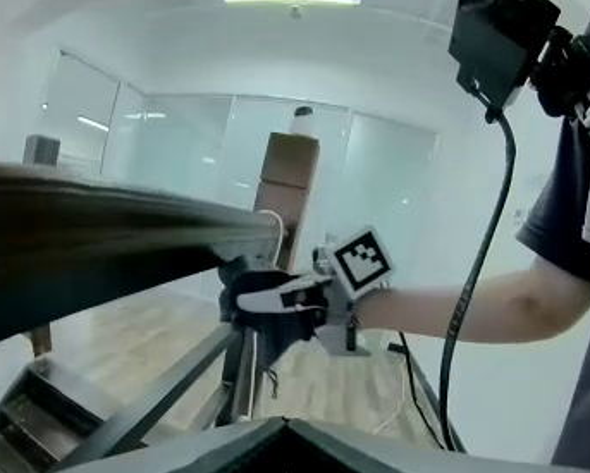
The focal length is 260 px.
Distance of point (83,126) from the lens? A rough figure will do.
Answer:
About 2.23 m.
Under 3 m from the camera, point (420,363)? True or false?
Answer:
True.
